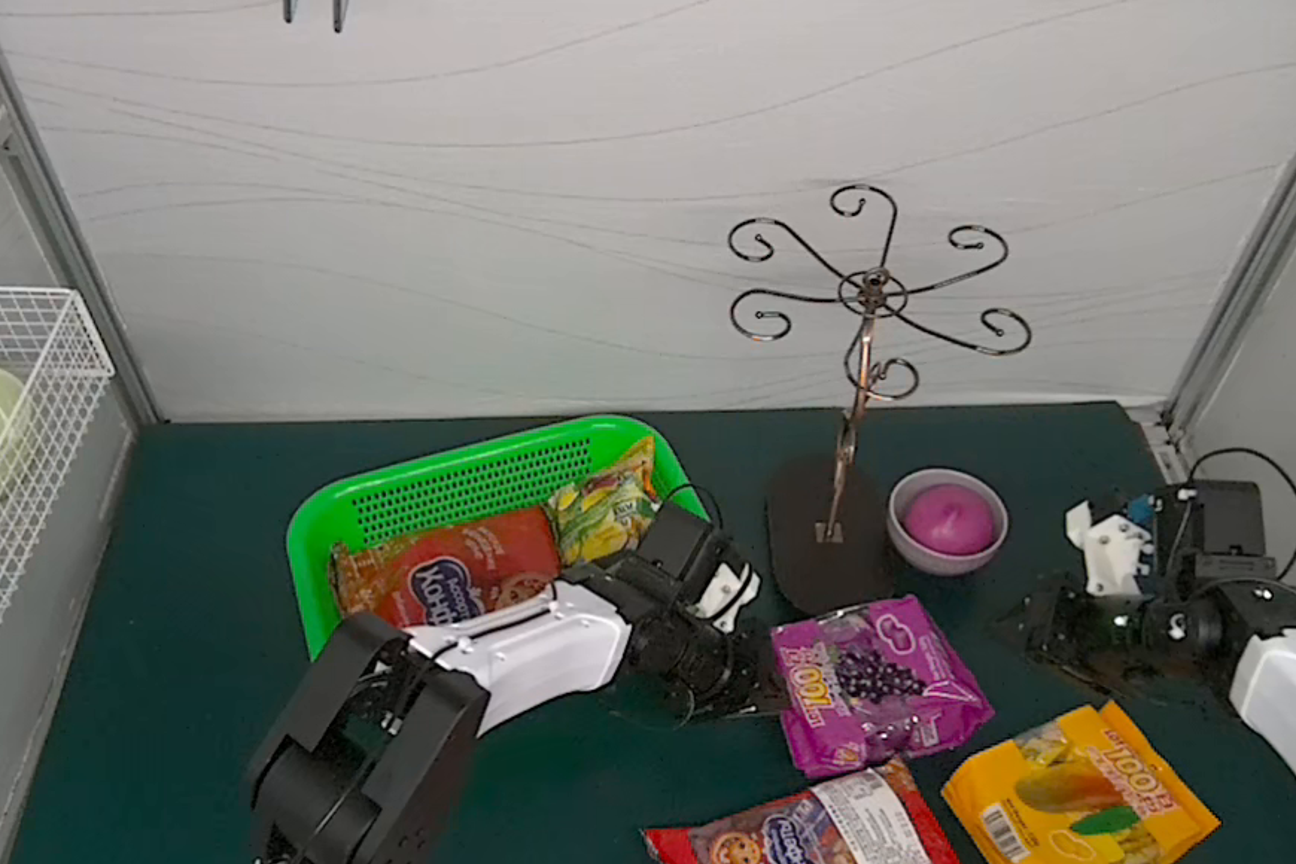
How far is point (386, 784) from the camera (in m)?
0.544
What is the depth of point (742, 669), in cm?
86.2
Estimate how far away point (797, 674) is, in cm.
96.1
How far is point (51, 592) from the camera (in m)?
1.098
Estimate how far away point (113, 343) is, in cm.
115.5
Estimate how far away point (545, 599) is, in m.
0.699
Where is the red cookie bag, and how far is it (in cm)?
(407, 578), 102.1 cm
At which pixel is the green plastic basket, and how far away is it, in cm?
(517, 475), 110.8 cm
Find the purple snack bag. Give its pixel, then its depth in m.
(873, 687), 0.958 m
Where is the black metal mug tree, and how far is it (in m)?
(831, 522), 1.099 m
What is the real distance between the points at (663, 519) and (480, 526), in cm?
31.3
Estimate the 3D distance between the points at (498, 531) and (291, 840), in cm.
53.7
